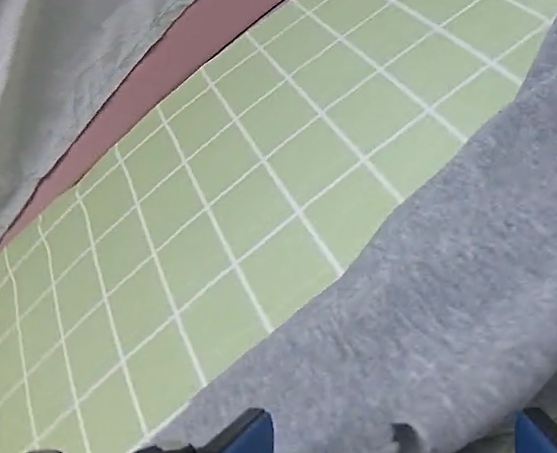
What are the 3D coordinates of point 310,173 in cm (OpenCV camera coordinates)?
(1.5, -2.6, 29.1)

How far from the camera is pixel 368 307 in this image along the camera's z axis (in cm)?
21.6

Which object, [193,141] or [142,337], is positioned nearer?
[142,337]

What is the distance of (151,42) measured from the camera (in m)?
0.382

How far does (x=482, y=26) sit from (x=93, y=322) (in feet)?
0.866

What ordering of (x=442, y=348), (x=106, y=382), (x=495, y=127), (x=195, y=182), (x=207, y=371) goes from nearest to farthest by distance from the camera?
(x=442, y=348) → (x=495, y=127) → (x=207, y=371) → (x=106, y=382) → (x=195, y=182)

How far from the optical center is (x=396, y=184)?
258 mm

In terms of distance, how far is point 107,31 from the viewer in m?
0.370

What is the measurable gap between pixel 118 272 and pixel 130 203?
4.8cm

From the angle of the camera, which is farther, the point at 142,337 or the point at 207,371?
the point at 142,337

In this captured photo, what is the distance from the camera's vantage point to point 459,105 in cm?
26.2

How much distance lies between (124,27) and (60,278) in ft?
0.543

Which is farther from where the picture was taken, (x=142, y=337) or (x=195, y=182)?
(x=195, y=182)

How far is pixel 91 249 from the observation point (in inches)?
14.21

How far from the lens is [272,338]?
23.7cm

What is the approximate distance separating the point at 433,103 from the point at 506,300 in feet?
0.384

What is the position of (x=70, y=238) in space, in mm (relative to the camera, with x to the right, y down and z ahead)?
(-140, 6, 382)

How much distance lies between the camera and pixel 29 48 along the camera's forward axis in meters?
0.350

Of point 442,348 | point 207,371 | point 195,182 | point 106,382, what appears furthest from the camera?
point 195,182

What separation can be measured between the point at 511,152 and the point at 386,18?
0.473 feet

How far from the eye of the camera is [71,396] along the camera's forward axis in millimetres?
308

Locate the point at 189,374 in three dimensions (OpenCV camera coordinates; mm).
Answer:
(-43, 67, 269)

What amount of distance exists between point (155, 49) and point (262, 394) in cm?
25.3
